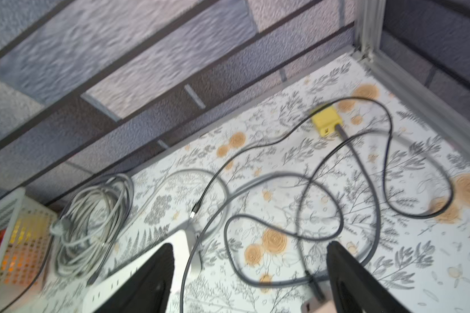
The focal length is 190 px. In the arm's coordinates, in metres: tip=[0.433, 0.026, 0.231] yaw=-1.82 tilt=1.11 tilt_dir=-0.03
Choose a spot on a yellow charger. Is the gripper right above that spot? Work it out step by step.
Yellow charger: pixel (325, 120)
Spot straight below the gripper: (311, 273)
Gap right in the image: about 0.065 m
Gap up in the image: about 0.211 m
Image right, in the arm's axes = (cos(yaw), sin(yaw)) = (cos(-1.82), sin(-1.82)) = (-0.247, -0.969)
Image up, in the arm's axes = (-sin(yaw), cos(yaw)) = (0.969, -0.247)
Move = gap right * image right + gap up * image up = 0.065 * (-0.247, -0.969) + 0.211 * (0.969, -0.247) = (0.188, -0.115) m
Goal = tip + move = (0.433, 0.026) + (0.188, -0.115) = (0.621, -0.089) m
Length of the move = sqrt(0.188^2 + (-0.115)^2) = 0.220 m
Lined up (within 0.02 m)? 0.220 >= 0.02, so no
